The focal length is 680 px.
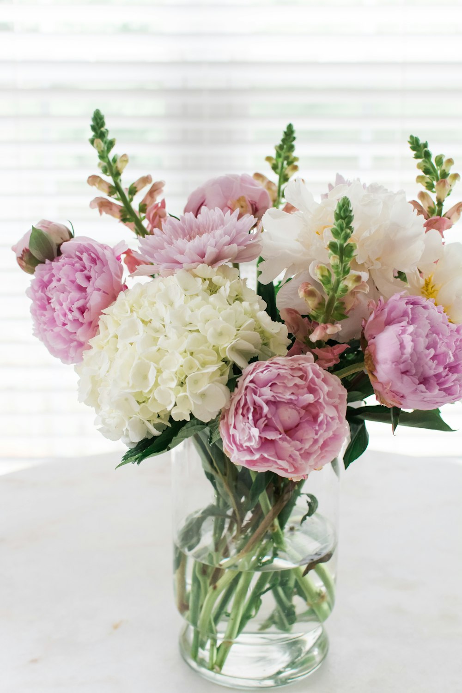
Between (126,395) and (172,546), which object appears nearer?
(126,395)

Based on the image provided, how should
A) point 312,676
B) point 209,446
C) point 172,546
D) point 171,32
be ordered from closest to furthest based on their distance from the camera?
point 209,446
point 312,676
point 172,546
point 171,32

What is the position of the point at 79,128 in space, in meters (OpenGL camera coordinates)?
(-0.45, 0.65, -2.02)

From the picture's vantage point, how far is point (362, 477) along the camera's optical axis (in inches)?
46.9

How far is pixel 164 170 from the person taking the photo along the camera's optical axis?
203 centimetres

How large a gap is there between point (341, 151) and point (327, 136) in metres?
0.07

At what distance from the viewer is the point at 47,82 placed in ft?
6.51

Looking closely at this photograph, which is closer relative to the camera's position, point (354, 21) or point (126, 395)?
point (126, 395)

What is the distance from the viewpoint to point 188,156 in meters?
2.03

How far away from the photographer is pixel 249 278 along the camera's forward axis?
0.79m

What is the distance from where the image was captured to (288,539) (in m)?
0.67

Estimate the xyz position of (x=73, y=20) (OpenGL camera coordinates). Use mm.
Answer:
(-456, 944, -1960)

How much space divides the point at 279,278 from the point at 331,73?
1373 millimetres

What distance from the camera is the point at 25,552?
37.3 inches

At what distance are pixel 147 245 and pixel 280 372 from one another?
161 millimetres

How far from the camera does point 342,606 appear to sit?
839 mm

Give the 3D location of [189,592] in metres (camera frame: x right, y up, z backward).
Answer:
(-0.04, -0.26, -0.70)

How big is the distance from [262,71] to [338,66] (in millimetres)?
221

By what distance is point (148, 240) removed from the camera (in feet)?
1.84

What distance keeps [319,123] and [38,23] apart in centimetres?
87

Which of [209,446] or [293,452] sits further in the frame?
[209,446]

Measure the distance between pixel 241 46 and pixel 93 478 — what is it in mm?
1371

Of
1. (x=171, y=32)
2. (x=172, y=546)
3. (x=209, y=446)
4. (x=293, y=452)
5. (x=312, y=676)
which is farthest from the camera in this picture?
(x=171, y=32)
